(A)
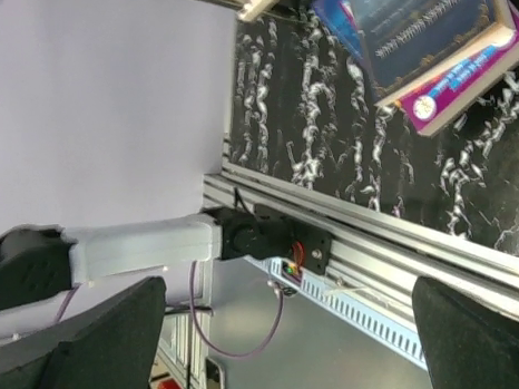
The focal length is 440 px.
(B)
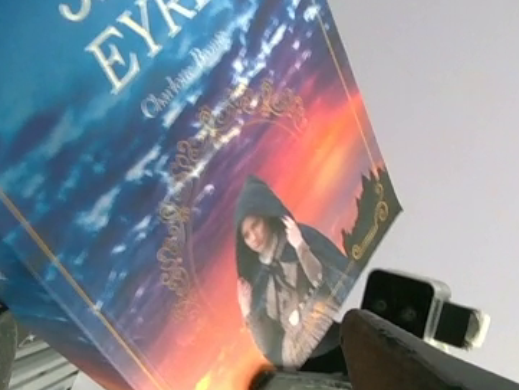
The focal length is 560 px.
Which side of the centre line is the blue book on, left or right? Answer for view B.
Left.
